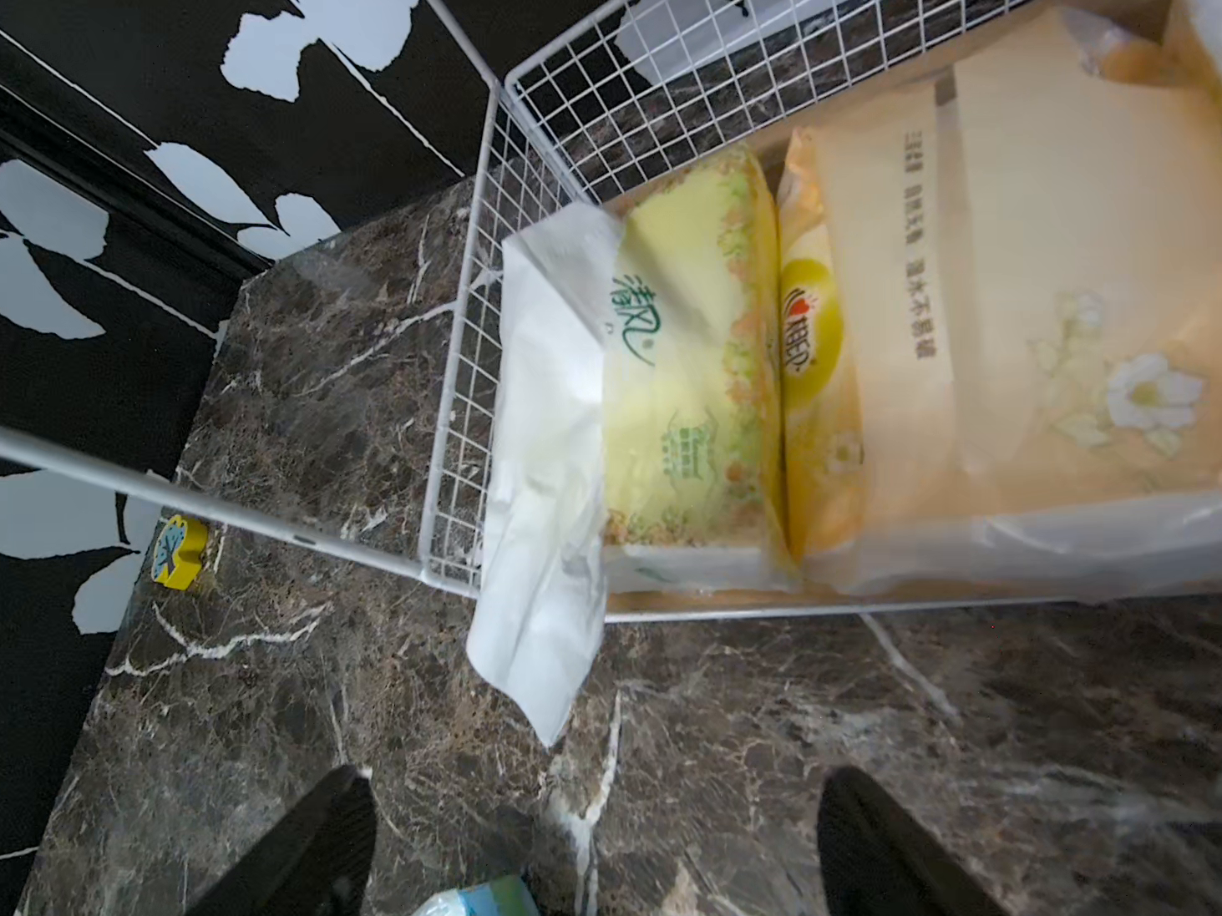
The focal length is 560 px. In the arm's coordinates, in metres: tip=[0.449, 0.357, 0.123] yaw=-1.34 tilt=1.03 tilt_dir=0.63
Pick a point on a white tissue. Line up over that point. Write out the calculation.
White tissue: at (542, 591)
Where the gripper would land: (773, 777)
Gap right in the picture ≈ -0.035 m
Gap up in the picture ≈ 0.042 m
Picture right, in the arm's axes = (cos(yaw), sin(yaw)) = (cos(-1.34), sin(-1.34)) = (0.229, -0.973)
Picture up, in the arm's axes = (-sin(yaw), cos(yaw)) = (0.973, 0.229)
Move = gap right × picture right + gap up × picture up = -0.035 × (0.229, -0.973) + 0.042 × (0.973, 0.229) = (0.033, 0.044) m
Goal = tip + move = (0.449, 0.357) + (0.033, 0.044) = (0.482, 0.401) m
Distance to move = √(0.033² + 0.044²) = 0.055 m
Lined up already (within 0.02 m)? 0.055 ≥ 0.02, so no
